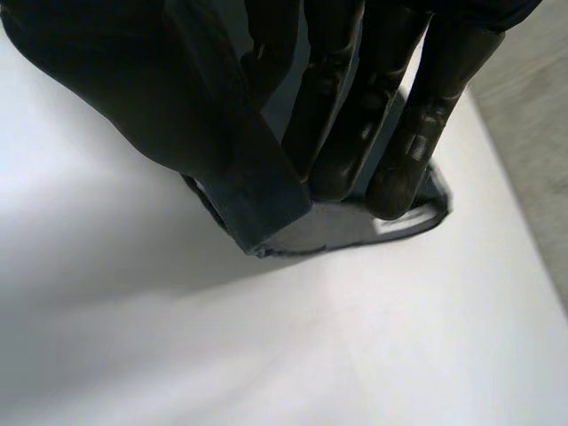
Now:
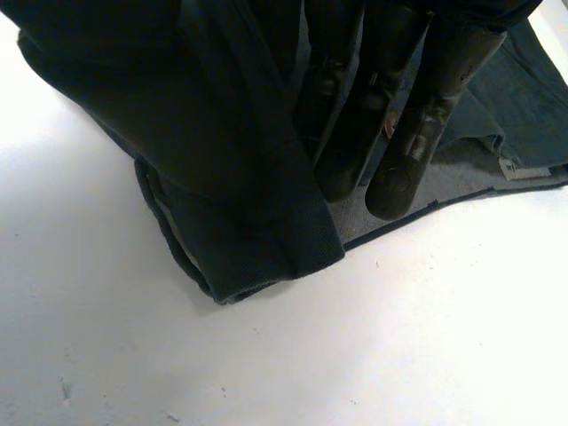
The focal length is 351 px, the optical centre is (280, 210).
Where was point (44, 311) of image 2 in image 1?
out of view
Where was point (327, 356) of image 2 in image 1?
[170, 395]
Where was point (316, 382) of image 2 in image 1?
[159, 414]
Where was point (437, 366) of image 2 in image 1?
[260, 402]
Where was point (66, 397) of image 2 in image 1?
out of view
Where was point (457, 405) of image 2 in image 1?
out of view
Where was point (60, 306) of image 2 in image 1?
out of view
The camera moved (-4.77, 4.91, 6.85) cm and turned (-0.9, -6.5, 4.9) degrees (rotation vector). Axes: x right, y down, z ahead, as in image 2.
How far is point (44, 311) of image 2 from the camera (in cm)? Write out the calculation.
In image 1: out of view, so can't triangulate
Depth by eye: about 10.0 cm
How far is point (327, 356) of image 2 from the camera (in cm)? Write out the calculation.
In image 1: (170, 395)
Lens distortion: small
Without the rotation = (170, 395) rotated by (0.9, 6.5, -4.9) degrees = (228, 390)
Shift in x = 228 - 327 = -99 px
Pixels from centre = 228 - 280 = -52 px
Depth = (focal length * move right - pixels from centre * move ahead) / shift = (351 * (-4.77) - (-52) * 6.85) / (-99) = (-1674.27 - (-356.2)) / (-99) = -1318.07 / (-99) = 13.3 cm
